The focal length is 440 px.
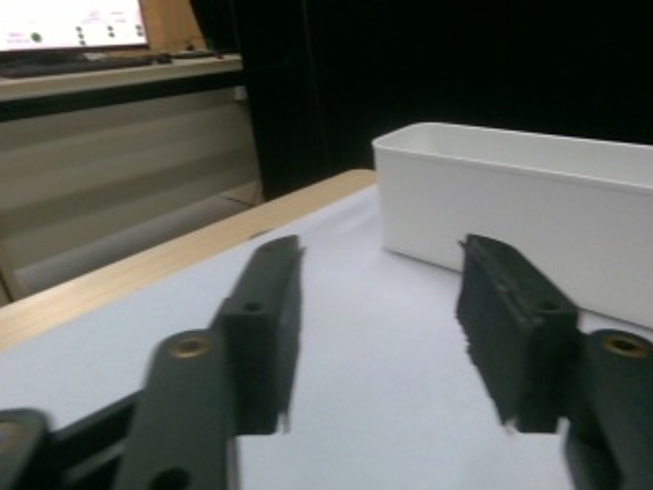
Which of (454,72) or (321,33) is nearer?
(454,72)

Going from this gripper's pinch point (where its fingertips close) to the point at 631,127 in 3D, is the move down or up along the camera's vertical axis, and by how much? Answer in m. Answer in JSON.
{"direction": "up", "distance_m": 0.215}

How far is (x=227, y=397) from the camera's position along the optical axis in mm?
62

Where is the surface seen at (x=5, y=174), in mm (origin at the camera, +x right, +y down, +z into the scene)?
(-862, -189, 1206)

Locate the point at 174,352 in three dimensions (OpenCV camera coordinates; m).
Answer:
(-0.023, 0.017, 0.069)

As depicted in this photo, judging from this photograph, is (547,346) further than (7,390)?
No

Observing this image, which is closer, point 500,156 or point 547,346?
point 547,346

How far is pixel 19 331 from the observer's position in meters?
0.338

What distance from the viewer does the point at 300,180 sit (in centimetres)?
148.4

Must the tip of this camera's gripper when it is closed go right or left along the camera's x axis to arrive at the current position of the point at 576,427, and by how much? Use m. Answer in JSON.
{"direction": "right", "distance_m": 0.027}

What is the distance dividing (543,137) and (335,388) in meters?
0.253

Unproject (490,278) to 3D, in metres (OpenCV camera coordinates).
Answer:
(0.032, 0.007, 0.086)

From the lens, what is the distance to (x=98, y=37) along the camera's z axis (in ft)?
5.033

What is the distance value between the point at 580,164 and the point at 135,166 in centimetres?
141.9

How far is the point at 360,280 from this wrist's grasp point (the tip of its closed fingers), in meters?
0.232

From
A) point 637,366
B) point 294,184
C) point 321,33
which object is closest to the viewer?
point 637,366

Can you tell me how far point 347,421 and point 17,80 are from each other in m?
1.409

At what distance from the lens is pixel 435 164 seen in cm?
31.2

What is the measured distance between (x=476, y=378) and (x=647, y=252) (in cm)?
12.4

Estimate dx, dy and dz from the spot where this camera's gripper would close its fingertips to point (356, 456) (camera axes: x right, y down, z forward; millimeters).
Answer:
(1, 92, 95)

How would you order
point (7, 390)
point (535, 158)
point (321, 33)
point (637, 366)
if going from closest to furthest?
point (637, 366) → point (7, 390) → point (535, 158) → point (321, 33)

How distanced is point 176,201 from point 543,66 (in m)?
1.253

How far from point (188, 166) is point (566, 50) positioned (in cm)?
124.9

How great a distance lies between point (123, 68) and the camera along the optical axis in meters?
1.440

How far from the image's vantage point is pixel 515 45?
87.5 cm

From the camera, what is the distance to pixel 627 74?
737 mm

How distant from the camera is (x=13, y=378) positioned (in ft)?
0.864
